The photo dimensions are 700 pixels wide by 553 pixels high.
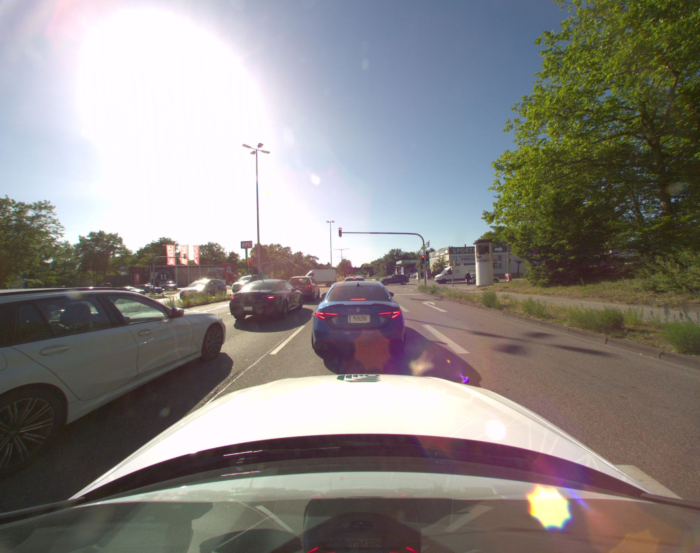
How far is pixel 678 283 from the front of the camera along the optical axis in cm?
886

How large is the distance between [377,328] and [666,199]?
51.7ft

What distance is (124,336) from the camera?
3076 millimetres

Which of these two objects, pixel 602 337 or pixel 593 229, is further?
pixel 593 229

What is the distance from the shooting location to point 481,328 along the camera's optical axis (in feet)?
24.2

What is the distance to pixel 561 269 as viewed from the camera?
45.4 ft

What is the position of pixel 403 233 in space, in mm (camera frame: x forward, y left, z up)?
(24785, -4638, 3895)

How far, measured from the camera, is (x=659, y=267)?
31.4 feet

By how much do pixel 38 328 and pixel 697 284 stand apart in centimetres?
1536

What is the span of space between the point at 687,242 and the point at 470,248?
4741 centimetres

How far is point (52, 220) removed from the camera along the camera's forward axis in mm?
21482

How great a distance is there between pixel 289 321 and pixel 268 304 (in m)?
0.88

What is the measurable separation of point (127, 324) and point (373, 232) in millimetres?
22509

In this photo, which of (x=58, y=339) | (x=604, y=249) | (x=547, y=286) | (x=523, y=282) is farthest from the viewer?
(x=523, y=282)

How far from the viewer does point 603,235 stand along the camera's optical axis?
1326 cm

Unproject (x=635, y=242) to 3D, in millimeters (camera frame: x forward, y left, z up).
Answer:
(10417, -11154, 1275)

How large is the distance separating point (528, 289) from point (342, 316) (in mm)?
14894

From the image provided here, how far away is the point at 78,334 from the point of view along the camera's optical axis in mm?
2659

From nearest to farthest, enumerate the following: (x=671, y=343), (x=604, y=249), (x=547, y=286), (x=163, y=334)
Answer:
(x=163, y=334) → (x=671, y=343) → (x=604, y=249) → (x=547, y=286)

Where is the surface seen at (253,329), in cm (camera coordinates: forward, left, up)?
(786, 305, -160)

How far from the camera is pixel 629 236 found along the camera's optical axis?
33.3 feet

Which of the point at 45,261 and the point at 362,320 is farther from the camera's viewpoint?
the point at 45,261

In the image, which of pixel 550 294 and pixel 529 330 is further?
pixel 550 294
